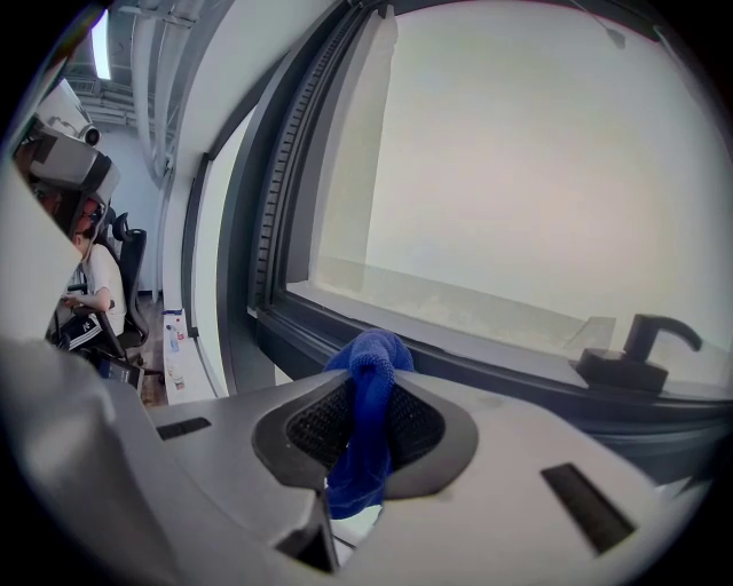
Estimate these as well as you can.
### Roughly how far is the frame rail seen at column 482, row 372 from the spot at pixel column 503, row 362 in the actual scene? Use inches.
1.0 in.

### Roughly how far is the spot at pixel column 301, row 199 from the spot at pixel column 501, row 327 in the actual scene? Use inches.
10.7 in.

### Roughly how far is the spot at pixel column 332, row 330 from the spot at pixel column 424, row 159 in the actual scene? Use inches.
8.2 in.

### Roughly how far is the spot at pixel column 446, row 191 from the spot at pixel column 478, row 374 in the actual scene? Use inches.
6.6 in.

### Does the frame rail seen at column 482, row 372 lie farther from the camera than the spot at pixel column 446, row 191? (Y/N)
N.

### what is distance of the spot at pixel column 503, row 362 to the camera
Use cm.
10.2 cm.

